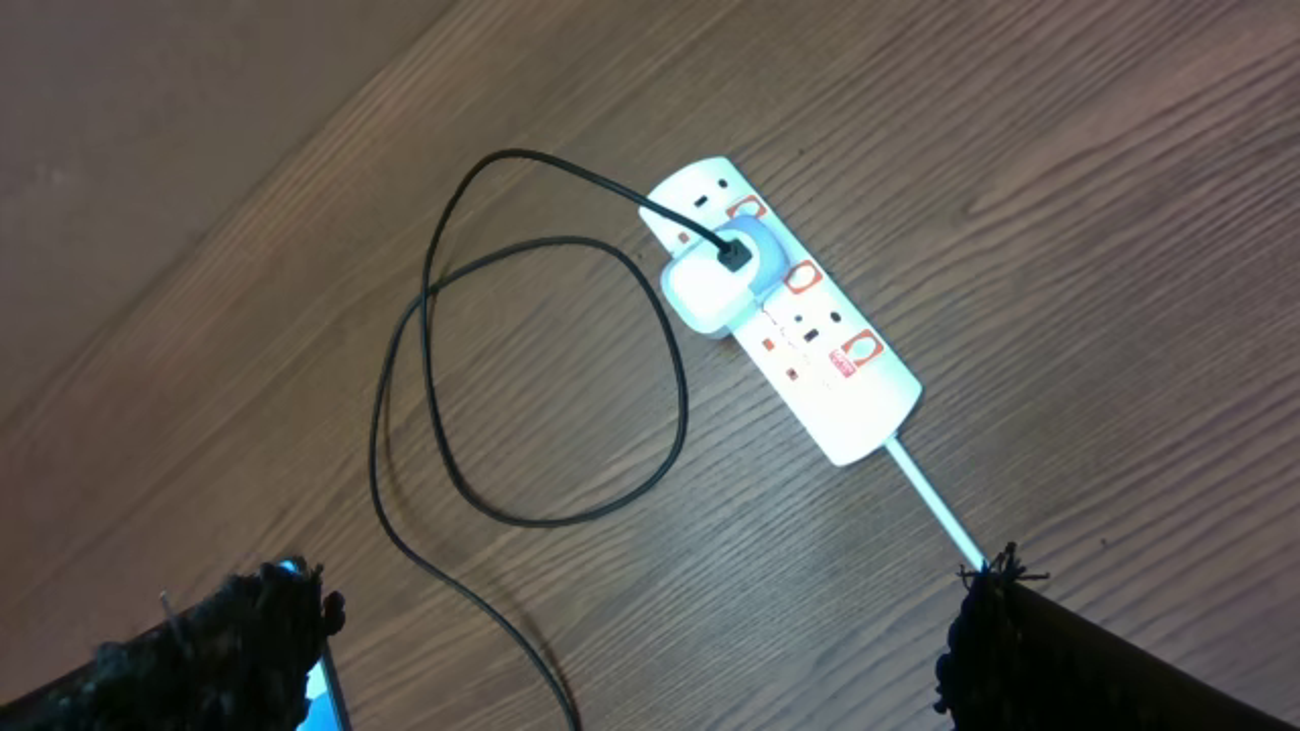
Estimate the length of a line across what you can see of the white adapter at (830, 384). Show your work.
Real size ≈ 29.0 cm
Edge pixels: (659, 185), (982, 560)
Size in pixels = √((982 - 659)² + (560 - 185)²) = 495 px
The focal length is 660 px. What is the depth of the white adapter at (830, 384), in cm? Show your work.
Depth = focal length · real size / size in pixels = 660 · 29.0 / 495 = 38.7 cm
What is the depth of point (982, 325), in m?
0.376
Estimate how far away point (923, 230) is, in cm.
39.3
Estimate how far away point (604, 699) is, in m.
0.416
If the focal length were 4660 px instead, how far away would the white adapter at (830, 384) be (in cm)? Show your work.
Depth = focal length · real size / size in pixels = 4660 · 29.0 / 495 = 273.0 cm
